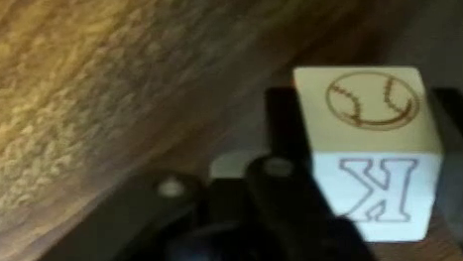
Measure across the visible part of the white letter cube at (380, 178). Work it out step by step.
Actual size ≈ 4.0 cm
Edge pixels: (358, 67), (394, 242)
Size in the image = √((394 − 358)² + (242 − 67)²) = 179 px
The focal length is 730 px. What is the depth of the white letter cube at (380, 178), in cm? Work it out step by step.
Depth = focal length × actual size ÷ size in the image = 730 × 4.0 ÷ 179 = 16.3 cm
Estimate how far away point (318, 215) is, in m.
0.10
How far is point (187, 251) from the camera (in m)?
0.12
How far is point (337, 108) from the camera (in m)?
0.16
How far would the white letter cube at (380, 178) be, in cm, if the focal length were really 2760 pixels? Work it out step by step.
Depth = focal length × actual size ÷ size in the image = 2760 × 4.0 ÷ 179 = 61.7 cm
